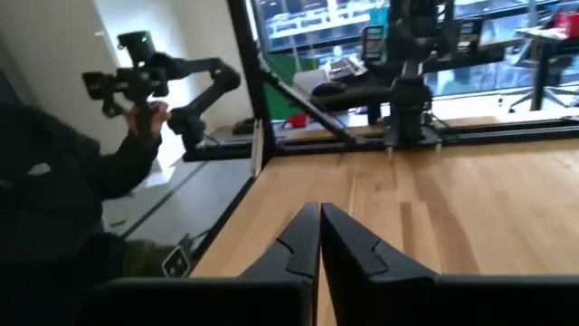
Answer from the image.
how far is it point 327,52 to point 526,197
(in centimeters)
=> Point 526,197 lies at a distance from point 327,52 of about 310.6 centimeters.
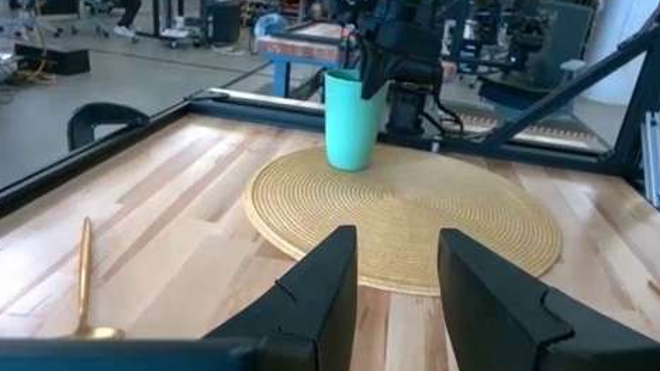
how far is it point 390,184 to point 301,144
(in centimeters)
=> Point 301,144 lies at a distance from point 390,184 of about 20.0 centimeters.
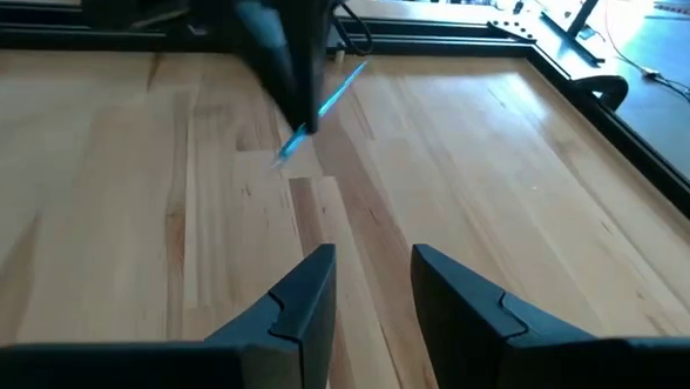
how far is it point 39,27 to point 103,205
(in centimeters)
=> Point 103,205 lies at a distance from point 39,27 of about 26.2 centimeters.
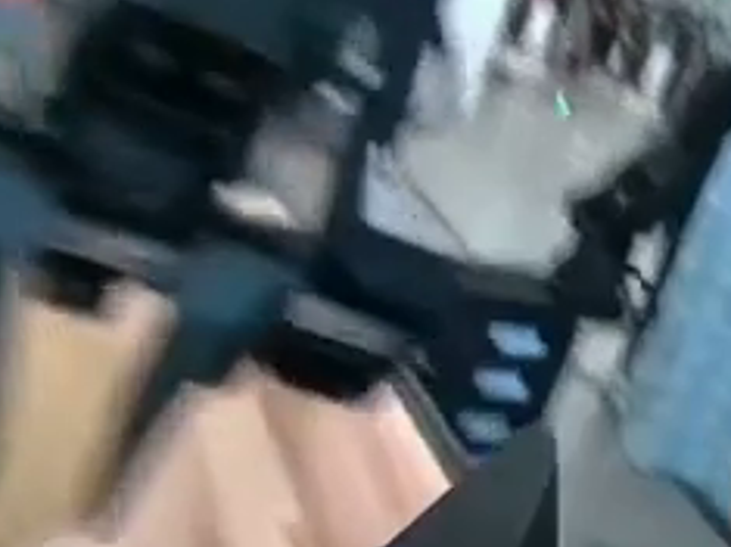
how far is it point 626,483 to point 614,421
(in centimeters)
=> Point 614,421 lies at a distance from point 626,483 of about 22.1 centimeters.
